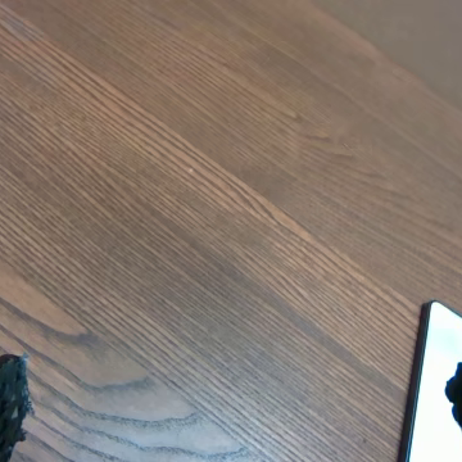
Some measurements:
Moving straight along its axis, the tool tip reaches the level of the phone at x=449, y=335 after 17.2 centimeters.
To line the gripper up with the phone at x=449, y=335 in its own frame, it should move 16.4 centimeters right and 13.2 centimeters down.
